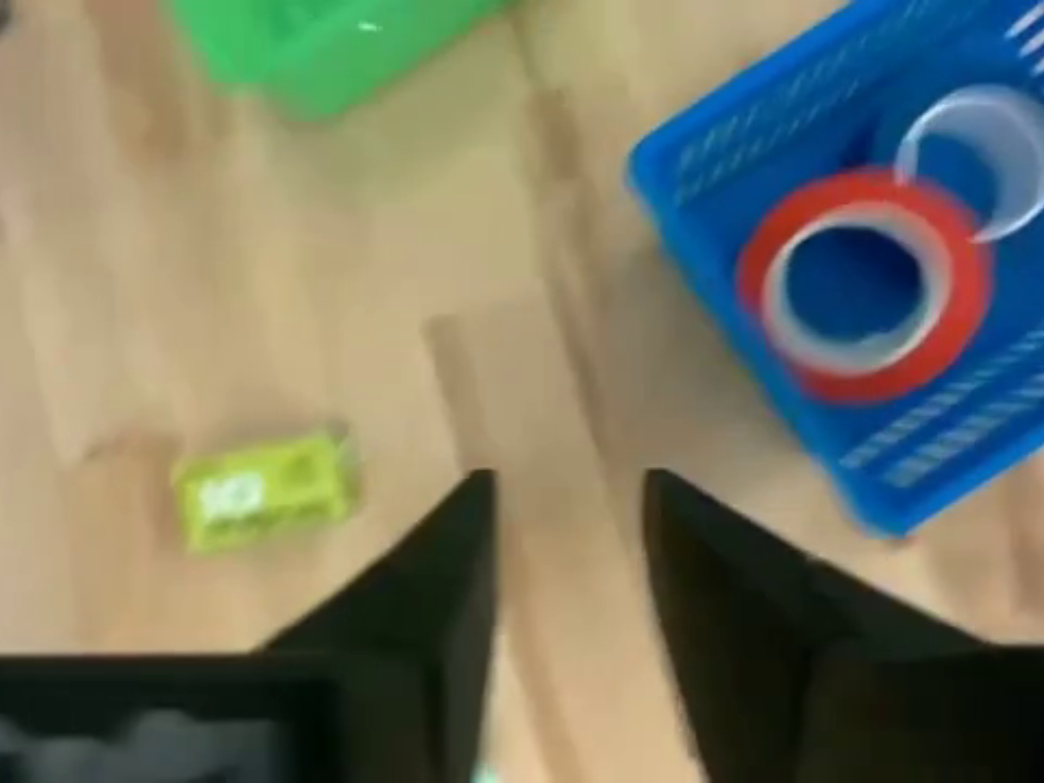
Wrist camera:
Prompt: From which side should air be blown at the red tape roll to move it away from the photo's middle, left or right?
Response: left

Prompt: Tallying items from right to left across the image, does the red tape roll get tallied before the yellow-green stapler?
Response: yes

Prompt: If an object sitting exactly at the photo's centre swapped places with the yellow-green stapler, which way would the yellow-green stapler move, left or right?
Response: right

Prompt: Cropping away the upper part of the picture bit by bit, which of the red tape roll or the yellow-green stapler is the last to remain?
Response: the yellow-green stapler

